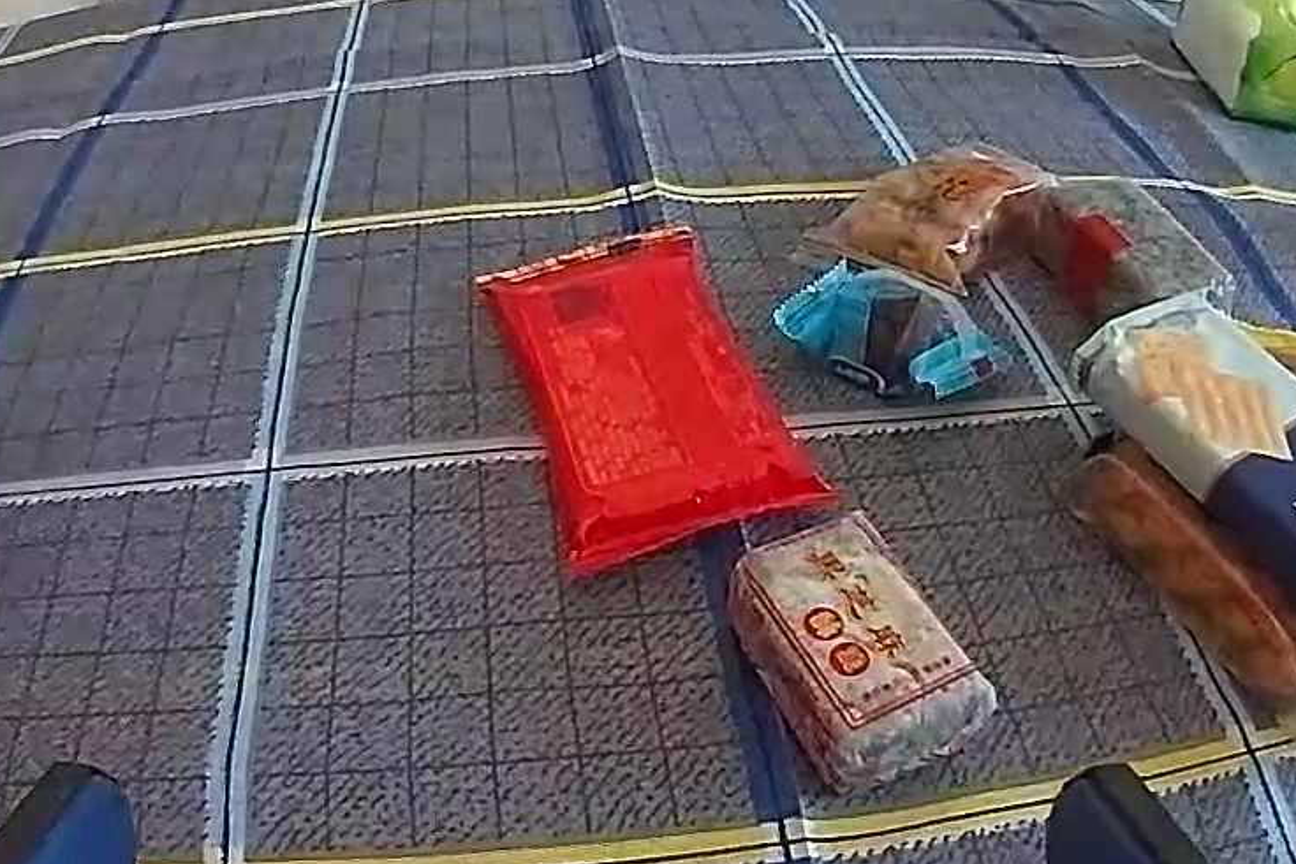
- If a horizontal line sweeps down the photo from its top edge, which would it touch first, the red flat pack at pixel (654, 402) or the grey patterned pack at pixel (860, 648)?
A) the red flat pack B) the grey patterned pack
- A
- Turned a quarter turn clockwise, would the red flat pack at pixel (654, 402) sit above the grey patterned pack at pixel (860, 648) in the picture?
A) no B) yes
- B
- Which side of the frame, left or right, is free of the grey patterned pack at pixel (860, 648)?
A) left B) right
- A
